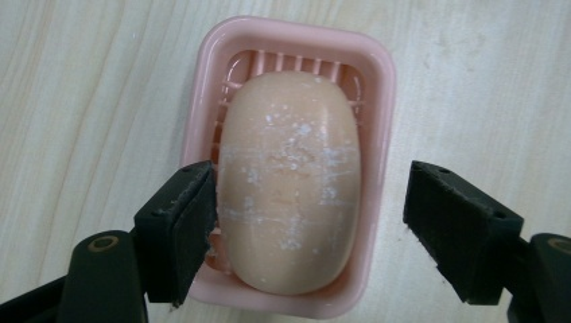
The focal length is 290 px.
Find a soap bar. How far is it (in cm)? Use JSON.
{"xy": [290, 164], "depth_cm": 10.9}
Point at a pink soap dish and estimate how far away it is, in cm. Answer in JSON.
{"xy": [252, 46], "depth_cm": 13.2}
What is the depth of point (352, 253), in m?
0.123
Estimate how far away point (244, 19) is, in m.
0.125
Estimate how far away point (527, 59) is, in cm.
15.5
